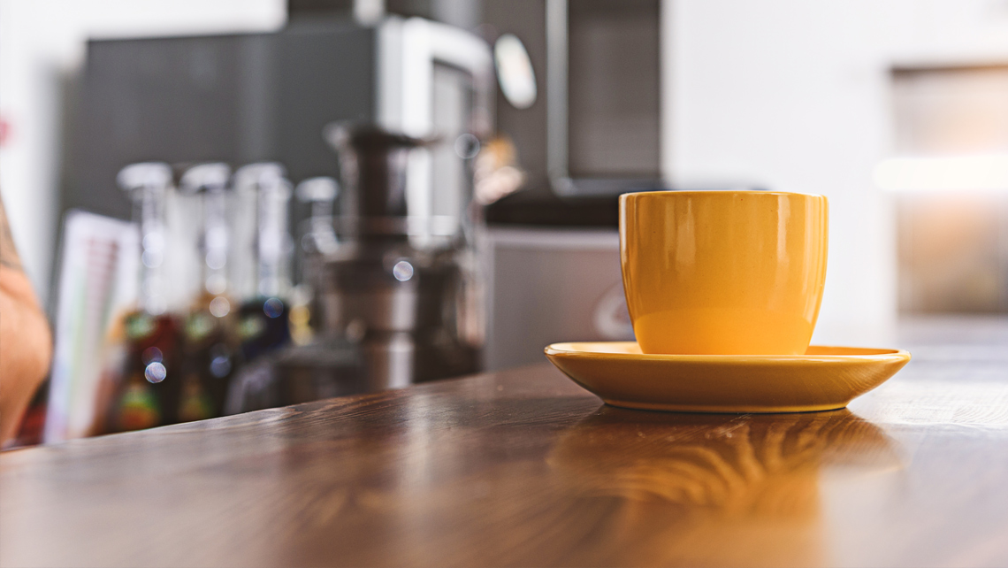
Range to the yellow coffee cup?
A. 18.0 centimetres B. 55.5 centimetres C. 31.6 centimetres
Answer: B. 55.5 centimetres
What's farther from the viewpoint: point (339, 284) or the glass bottle at (150, 314)?
A. the glass bottle at (150, 314) B. point (339, 284)
Answer: A. the glass bottle at (150, 314)
Estimate the distance from the camera to the yellow saucer.
A. 86.9 centimetres B. 52.8 centimetres C. 142.8 centimetres
Answer: B. 52.8 centimetres
From this vantage point, how far off is the saucer rim at (725, 359)?
A. 36.9 centimetres B. 52.6 centimetres
Answer: B. 52.6 centimetres
